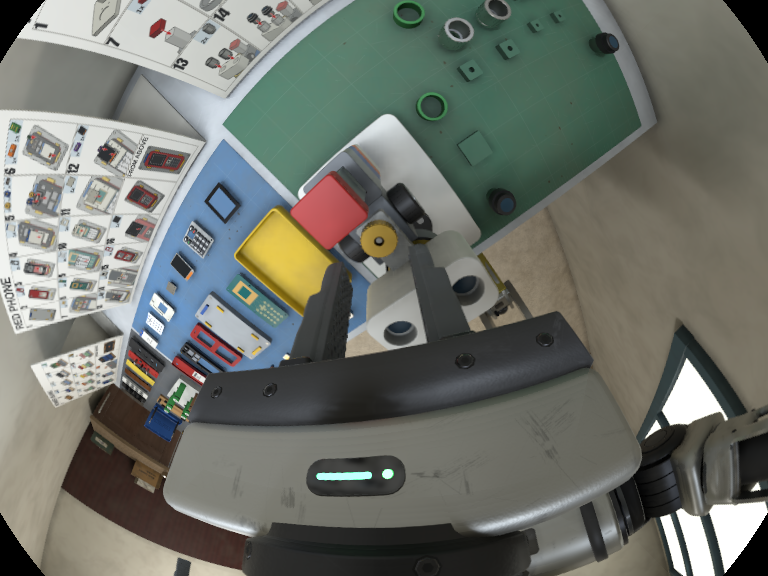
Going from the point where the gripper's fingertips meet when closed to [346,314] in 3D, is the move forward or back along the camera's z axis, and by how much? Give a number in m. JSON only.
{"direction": "back", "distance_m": 0.021}

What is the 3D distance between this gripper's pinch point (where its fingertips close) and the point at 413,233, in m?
0.069

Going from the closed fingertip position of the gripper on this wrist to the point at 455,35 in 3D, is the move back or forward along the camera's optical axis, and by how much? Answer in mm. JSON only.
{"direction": "forward", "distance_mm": 54}

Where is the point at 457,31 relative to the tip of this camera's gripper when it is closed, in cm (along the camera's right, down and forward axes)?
(8.7, -28.2, 4.5)

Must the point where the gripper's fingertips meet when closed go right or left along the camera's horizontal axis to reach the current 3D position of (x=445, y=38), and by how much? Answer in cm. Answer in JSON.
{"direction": "right", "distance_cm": 6.8}

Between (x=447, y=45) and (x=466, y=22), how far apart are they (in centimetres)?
3.8

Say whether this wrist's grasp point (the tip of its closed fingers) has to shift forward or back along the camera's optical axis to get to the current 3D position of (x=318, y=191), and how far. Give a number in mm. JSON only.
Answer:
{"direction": "back", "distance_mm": 22}

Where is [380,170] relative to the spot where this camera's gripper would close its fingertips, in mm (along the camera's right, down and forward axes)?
(-1, -124, 137)

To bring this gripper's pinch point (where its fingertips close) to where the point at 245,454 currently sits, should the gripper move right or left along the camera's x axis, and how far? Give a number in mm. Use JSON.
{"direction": "left", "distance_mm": 29}

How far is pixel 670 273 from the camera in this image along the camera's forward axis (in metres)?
0.416

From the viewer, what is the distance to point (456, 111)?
0.267 meters

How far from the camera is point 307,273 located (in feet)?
1.253

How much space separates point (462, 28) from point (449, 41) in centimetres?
2.9

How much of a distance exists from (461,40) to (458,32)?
3.8 cm

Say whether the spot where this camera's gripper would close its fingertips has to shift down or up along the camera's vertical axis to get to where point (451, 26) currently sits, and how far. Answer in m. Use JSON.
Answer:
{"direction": "up", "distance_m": 0.278}

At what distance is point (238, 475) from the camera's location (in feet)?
0.139

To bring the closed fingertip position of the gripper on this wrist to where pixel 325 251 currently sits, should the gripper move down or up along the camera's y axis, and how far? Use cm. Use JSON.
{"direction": "up", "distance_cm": 3.8}

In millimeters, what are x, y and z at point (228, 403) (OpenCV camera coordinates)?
(-44, 32, 62)

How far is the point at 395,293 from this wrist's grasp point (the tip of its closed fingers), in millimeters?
43

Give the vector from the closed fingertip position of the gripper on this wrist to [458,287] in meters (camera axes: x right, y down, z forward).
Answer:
(0.058, 0.011, 0.041)
